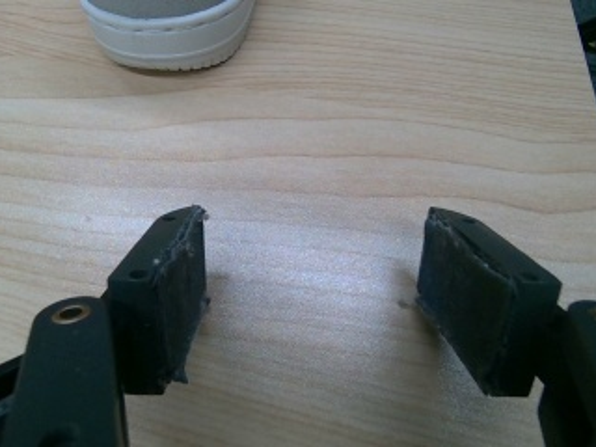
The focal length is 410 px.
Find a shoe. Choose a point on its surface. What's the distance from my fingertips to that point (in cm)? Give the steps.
Where the fingertips would meet: at (312, 246), depth ≈ 11.2 cm
Shoe: at (157, 34), depth ≈ 12.9 cm
Forward = object depth - fingertip depth = 12.9 - 11.2 = 1.7 cm
Right of the fingertips ≈ -4.8 cm
Down from the fingertips ≈ -6.7 cm
Total distance = sqrt(forward^2 + right^2 + down^2) = sqrt(1.7^2 + (-4.8)^2 + (-6.7)^2) = 8.4 cm
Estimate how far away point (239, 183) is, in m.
0.124
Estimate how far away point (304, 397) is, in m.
0.095
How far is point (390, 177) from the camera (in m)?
0.126
